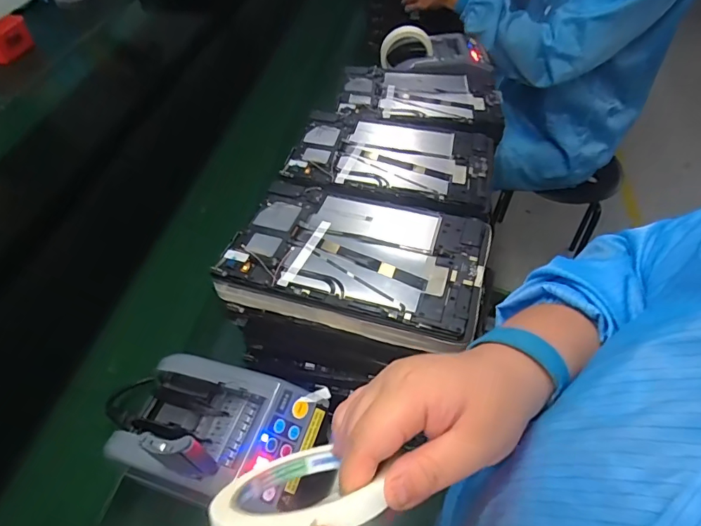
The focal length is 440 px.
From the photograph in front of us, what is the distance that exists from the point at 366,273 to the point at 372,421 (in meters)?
0.215

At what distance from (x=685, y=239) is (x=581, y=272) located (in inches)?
2.47

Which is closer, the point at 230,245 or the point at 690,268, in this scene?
the point at 690,268

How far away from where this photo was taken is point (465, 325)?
371 mm

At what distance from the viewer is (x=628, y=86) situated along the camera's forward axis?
3.262 feet

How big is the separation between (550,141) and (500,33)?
13.09 inches

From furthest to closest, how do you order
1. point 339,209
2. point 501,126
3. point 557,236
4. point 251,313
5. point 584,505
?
point 557,236 → point 501,126 → point 339,209 → point 251,313 → point 584,505

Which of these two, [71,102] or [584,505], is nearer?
[584,505]

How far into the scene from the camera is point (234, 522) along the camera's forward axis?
7.90 inches

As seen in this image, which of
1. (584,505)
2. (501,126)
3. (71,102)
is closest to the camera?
(584,505)

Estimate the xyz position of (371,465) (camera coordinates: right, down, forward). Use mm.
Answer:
(10, 93, 203)

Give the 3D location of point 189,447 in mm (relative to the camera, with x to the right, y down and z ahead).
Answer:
(-116, 133, 323)

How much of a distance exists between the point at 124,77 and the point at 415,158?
1.266 metres

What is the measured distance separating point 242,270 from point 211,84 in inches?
52.33

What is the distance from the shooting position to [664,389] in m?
0.181

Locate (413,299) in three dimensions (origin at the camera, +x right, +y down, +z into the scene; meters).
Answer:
(0.056, 0.032, 0.391)

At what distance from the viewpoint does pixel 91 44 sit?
1.335 metres

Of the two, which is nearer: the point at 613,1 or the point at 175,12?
the point at 613,1

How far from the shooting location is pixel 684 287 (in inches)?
8.81

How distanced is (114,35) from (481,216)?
1.385 metres

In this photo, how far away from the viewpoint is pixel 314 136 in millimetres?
575

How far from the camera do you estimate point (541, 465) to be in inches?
8.33

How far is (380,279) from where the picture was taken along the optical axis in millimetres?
411
